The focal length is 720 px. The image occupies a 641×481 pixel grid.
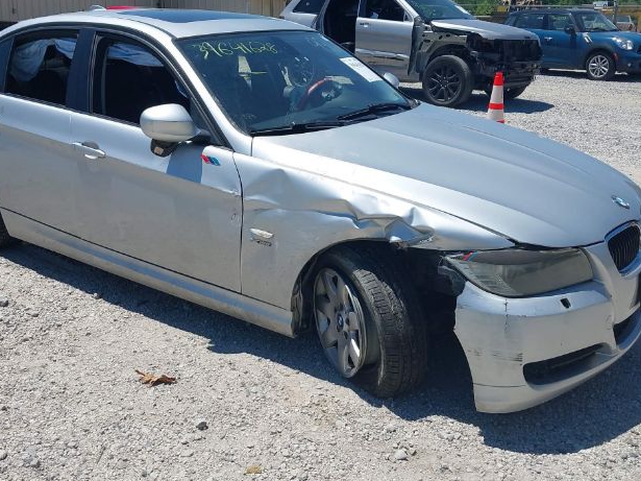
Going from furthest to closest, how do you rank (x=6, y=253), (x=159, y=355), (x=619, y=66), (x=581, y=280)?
(x=619, y=66), (x=6, y=253), (x=159, y=355), (x=581, y=280)

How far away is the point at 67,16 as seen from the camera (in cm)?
446

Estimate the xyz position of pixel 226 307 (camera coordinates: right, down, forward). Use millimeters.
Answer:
(-485, 344, 3720)

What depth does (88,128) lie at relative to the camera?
13.4 feet

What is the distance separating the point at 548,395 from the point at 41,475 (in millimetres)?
2108

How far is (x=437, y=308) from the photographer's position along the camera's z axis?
3395 mm

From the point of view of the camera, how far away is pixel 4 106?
4.54m

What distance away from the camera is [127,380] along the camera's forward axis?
357 cm

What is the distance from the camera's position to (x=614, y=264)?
126 inches

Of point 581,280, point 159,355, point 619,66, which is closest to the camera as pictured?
point 581,280

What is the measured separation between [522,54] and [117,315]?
9.76m

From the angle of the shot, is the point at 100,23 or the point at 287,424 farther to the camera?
the point at 100,23

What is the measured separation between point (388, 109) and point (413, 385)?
1756 mm

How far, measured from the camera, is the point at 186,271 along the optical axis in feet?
12.5

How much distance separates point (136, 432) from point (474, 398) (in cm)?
148

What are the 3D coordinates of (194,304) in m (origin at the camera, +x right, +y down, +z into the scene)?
(-0.76, 0.38, 4.31)

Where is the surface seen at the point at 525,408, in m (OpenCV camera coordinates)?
(0.87, 0.71, 3.14)

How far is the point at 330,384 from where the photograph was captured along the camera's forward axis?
356 cm

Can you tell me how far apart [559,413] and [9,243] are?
3778 mm

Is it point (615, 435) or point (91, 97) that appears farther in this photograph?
point (91, 97)

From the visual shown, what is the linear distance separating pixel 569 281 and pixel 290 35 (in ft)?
7.78

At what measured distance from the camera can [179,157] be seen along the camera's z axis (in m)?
3.68

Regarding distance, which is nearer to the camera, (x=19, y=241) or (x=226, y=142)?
(x=226, y=142)
